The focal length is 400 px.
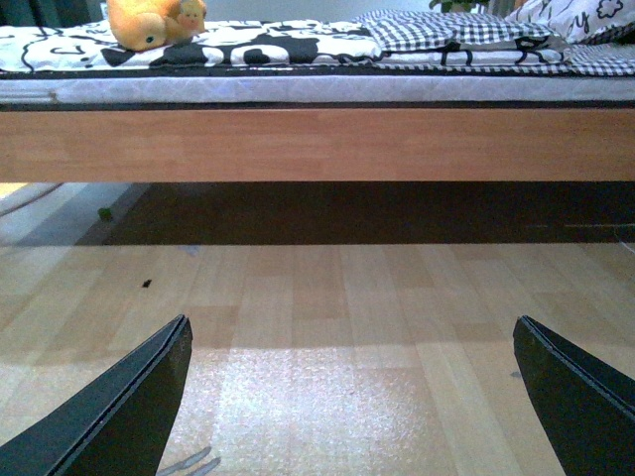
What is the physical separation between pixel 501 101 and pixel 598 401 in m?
0.93

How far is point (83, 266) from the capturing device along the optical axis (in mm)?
1060

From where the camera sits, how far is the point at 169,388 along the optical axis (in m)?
0.09

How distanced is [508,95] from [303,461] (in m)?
0.83

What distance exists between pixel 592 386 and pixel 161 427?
8.9 cm

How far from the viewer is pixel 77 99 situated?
0.85m

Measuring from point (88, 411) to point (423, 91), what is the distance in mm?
899

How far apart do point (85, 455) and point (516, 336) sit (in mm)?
98

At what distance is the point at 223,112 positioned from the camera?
84.6 cm

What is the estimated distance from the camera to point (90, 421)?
0.07 m

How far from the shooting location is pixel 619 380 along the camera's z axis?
7.6cm

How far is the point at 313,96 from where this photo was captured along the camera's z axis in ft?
2.80

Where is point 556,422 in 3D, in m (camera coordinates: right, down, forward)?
(0.053, 0.040, 0.086)

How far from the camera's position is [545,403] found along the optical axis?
3.51 inches

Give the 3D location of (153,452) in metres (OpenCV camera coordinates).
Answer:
(-0.035, 0.045, 0.083)

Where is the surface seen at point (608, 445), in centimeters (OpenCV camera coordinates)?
(5.4, 3.8, 7.3)

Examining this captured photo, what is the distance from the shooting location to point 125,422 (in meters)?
0.07
